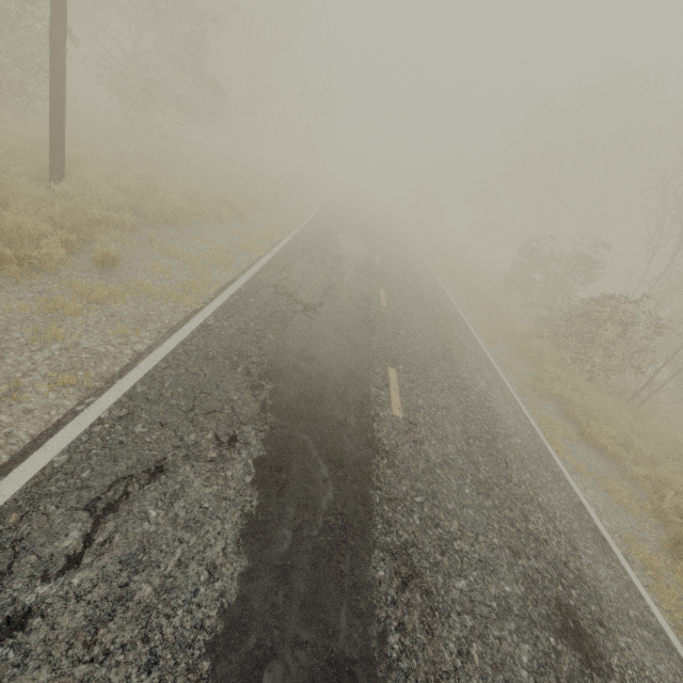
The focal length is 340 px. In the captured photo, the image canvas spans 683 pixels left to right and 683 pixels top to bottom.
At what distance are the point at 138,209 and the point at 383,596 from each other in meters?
10.5

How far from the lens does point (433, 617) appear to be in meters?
3.09

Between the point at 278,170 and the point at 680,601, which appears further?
the point at 278,170

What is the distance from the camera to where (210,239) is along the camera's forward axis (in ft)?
31.8

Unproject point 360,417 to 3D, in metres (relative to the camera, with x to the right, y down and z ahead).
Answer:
(0.28, 1.14, 5.11)

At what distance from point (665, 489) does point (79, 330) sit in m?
11.4

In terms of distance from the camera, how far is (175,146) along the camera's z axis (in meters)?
19.0

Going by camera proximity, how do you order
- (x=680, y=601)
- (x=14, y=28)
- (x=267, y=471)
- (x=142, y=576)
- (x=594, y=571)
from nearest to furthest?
(x=142, y=576), (x=267, y=471), (x=594, y=571), (x=680, y=601), (x=14, y=28)

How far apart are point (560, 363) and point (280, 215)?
43.2ft

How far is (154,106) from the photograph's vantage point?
15.8 metres

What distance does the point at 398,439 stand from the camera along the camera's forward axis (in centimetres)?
504

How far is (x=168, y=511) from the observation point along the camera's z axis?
3.00 meters

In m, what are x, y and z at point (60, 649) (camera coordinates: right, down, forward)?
(-1.73, 1.89, 2.10)

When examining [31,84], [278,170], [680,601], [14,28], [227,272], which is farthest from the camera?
[278,170]

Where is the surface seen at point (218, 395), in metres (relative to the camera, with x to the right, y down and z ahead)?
(-1.60, 0.70, 4.42)

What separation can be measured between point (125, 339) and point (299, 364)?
2558 mm

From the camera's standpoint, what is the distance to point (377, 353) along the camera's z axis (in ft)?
23.5

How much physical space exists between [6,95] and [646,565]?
2015 cm

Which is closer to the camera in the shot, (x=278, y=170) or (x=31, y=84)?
(x=31, y=84)

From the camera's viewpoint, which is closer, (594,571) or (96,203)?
(594,571)

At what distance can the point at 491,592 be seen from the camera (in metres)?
3.54

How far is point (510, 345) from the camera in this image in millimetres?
12898
